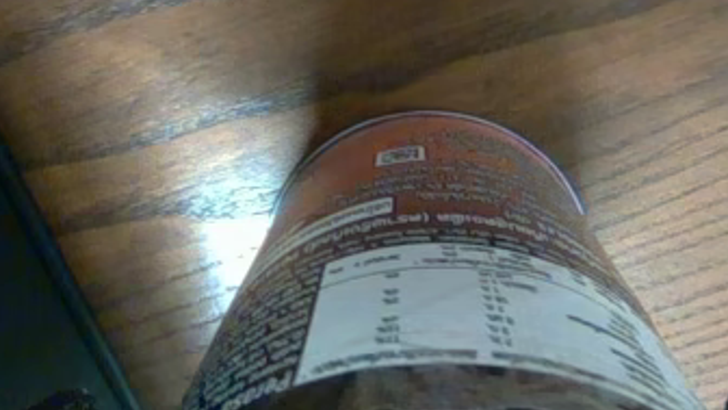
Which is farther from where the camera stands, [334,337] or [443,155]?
[443,155]

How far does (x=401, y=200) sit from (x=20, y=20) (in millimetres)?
91

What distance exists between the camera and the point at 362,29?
0.134 meters

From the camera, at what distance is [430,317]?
66 mm

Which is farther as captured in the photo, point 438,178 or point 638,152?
point 638,152

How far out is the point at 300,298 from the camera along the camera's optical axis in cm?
7.8

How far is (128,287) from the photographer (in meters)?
0.156

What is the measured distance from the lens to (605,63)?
0.438 ft

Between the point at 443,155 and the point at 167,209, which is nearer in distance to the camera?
the point at 443,155

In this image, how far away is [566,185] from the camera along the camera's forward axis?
13.5 centimetres

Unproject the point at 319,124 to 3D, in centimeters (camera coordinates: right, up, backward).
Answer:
(-0.9, 1.6, -14.1)

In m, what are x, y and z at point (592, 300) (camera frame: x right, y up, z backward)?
(0.025, -0.010, -0.076)

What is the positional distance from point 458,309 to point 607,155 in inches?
3.36

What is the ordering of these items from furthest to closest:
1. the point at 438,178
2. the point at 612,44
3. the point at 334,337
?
the point at 612,44
the point at 438,178
the point at 334,337

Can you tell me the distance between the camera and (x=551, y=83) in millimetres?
136

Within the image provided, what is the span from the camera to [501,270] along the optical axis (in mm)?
76

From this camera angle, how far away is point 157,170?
147mm

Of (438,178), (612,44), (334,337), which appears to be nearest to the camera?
(334,337)

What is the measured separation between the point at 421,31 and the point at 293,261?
64 mm

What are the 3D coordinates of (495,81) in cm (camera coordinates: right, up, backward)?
(2.6, 2.4, -13.6)

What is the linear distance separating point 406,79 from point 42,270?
0.085m

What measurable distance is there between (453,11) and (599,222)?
2.08 inches
